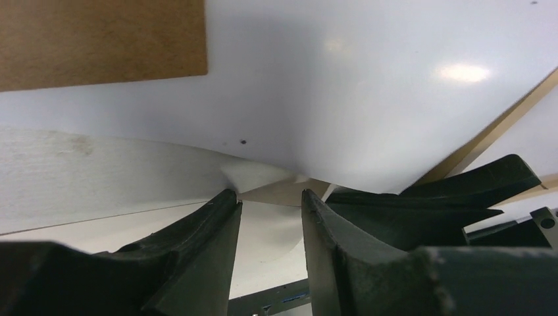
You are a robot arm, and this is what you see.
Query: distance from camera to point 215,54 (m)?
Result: 0.086 m
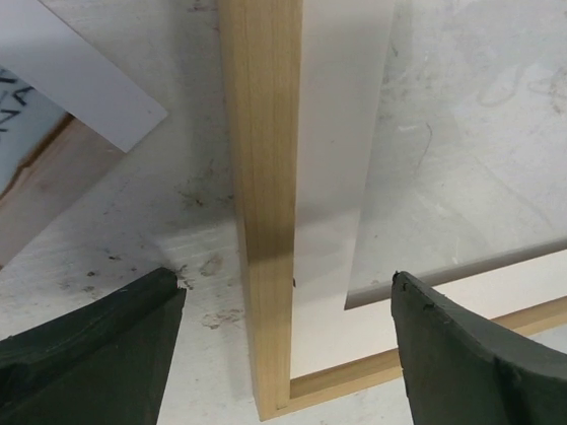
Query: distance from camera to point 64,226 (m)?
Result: 0.125 m
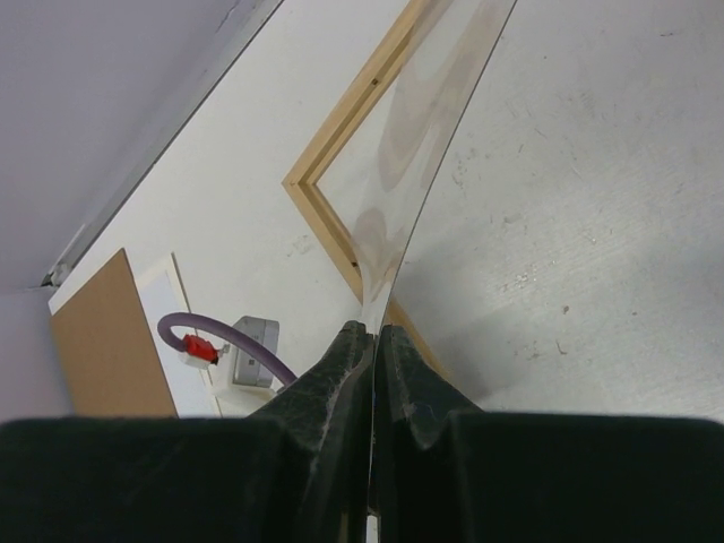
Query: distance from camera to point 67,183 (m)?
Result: 0.659 m
